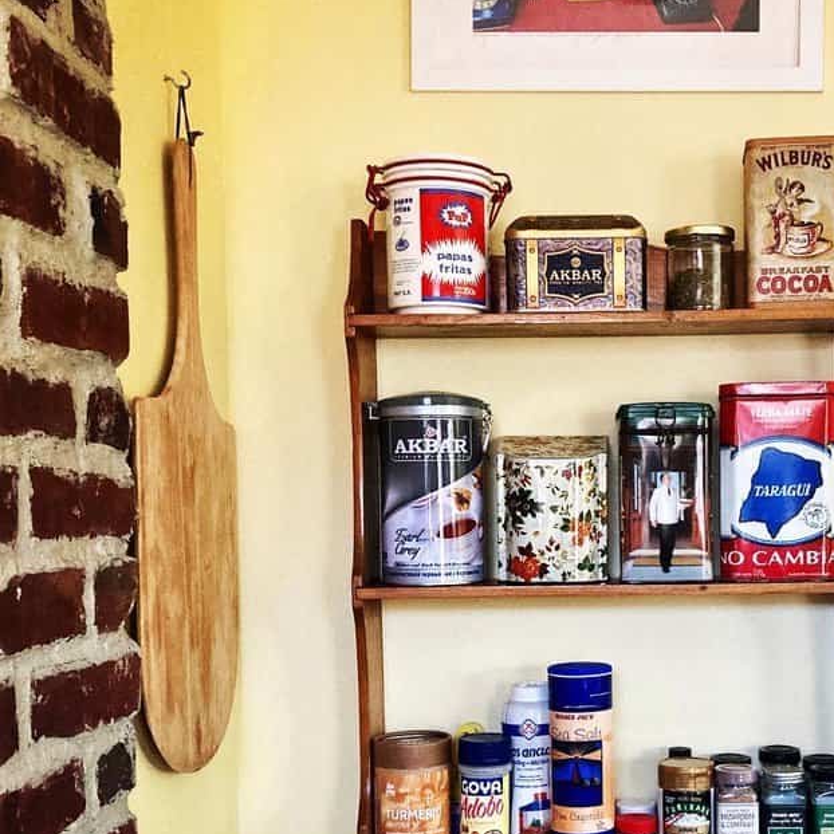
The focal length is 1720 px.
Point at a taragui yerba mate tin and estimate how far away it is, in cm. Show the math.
Position in the image: (781, 479)
Edges: (779, 579), (782, 381)
Span in pixels = sqrt((782 - 779)^2 + (579 - 381)^2) = 198 px
True span ≈ 17.1 cm
Depth = focal length * true span / span in pixels = 1720 * 17.1 / 198 = 148.5 cm
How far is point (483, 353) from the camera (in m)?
1.57
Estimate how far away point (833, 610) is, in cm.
157.6
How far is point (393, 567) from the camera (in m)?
1.48
